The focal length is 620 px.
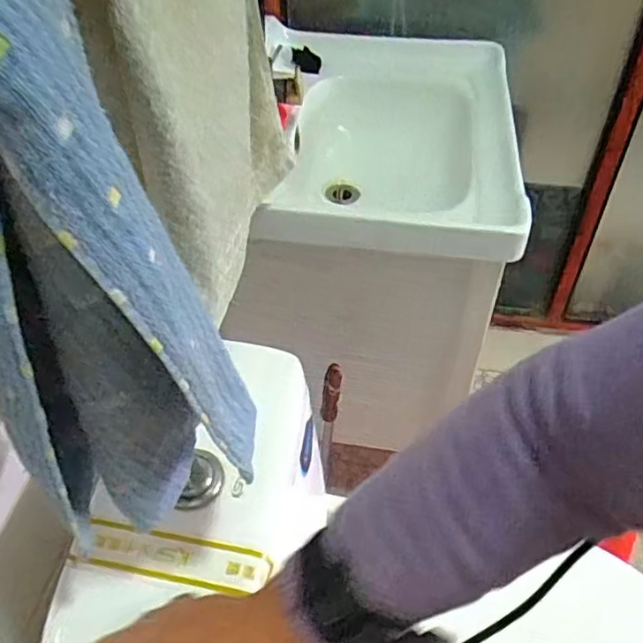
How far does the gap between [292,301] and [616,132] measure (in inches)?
29.18

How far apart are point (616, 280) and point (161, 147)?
4.582 ft

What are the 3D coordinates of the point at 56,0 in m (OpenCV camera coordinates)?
(-0.112, -0.136, 0.252)

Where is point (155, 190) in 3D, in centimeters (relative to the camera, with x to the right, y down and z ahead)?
(-11.4, -9.0, 41.6)

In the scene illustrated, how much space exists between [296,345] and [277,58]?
1.659ft

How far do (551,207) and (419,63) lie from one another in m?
0.48

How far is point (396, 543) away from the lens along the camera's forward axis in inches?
13.68

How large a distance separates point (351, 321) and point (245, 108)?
42.3 centimetres

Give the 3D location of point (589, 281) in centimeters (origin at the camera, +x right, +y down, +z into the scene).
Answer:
(64.9, -9.9, 152.4)

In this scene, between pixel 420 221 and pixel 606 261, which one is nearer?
pixel 420 221

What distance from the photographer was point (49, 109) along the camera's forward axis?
0.23 metres

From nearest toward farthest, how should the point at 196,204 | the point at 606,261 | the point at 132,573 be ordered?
the point at 196,204, the point at 132,573, the point at 606,261

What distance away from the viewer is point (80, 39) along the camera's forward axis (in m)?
0.27

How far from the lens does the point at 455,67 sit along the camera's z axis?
103.0 cm

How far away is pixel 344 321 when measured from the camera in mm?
934

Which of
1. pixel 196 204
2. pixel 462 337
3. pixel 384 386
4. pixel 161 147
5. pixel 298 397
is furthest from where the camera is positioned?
pixel 384 386

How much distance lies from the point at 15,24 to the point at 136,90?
0.13m

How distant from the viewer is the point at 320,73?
1080 mm

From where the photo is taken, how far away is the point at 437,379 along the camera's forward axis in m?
0.99

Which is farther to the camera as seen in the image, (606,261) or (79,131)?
(606,261)

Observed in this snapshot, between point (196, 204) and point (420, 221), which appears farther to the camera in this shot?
point (420, 221)

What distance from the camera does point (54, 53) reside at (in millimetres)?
239

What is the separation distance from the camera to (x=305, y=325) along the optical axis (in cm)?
95.2
